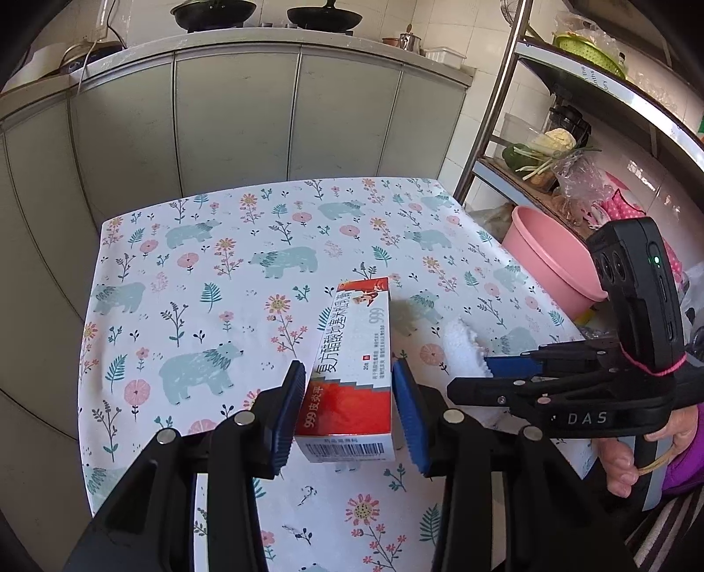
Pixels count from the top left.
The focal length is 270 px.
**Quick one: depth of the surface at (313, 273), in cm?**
24.7 centimeters.

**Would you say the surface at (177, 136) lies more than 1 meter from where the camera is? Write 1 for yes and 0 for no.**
0

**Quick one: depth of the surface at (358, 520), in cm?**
11.9 centimeters.

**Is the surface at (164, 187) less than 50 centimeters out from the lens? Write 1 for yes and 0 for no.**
0

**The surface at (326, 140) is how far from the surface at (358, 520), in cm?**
104.3 centimeters.

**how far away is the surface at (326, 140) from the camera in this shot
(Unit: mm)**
874 millimeters.

